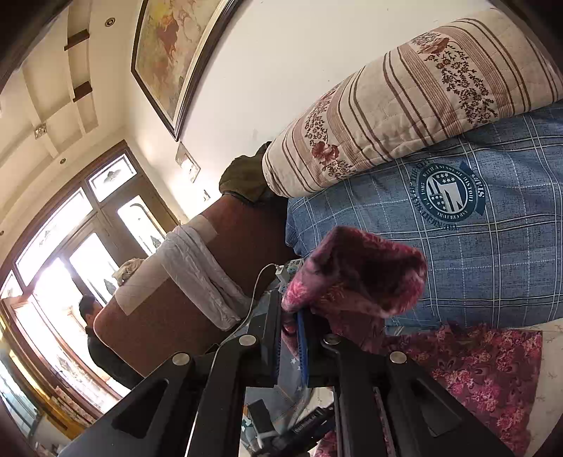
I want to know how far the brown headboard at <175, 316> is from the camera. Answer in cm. roughly 59.6 cm
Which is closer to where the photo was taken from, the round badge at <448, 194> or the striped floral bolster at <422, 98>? the striped floral bolster
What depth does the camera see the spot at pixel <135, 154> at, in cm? roughly 210.6 cm
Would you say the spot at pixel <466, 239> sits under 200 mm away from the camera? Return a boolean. false
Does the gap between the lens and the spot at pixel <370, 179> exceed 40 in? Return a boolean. false
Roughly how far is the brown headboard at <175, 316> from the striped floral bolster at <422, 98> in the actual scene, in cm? roughly 79.9 cm
